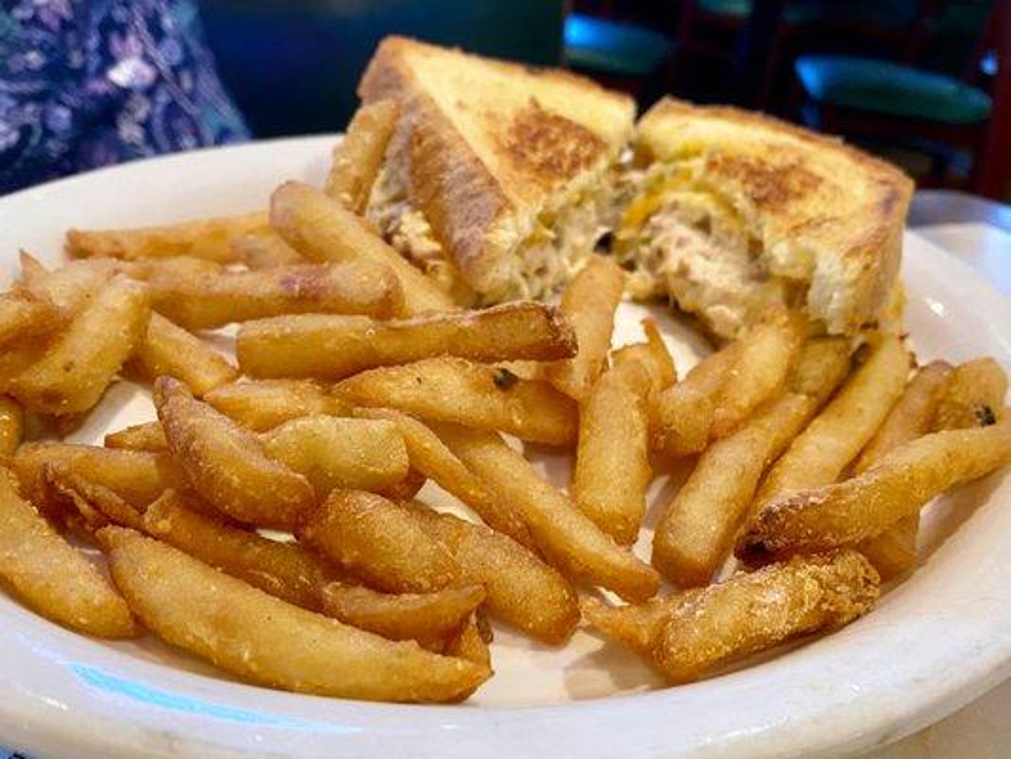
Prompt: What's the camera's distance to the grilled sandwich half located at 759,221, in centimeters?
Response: 52.6 cm

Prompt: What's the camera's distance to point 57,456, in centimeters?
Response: 39.5 cm

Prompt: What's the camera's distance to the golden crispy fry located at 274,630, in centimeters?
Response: 35.8 cm

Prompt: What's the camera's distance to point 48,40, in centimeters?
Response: 66.0 cm

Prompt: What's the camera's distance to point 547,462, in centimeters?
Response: 45.9 cm

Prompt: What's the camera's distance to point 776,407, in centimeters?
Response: 46.0 cm

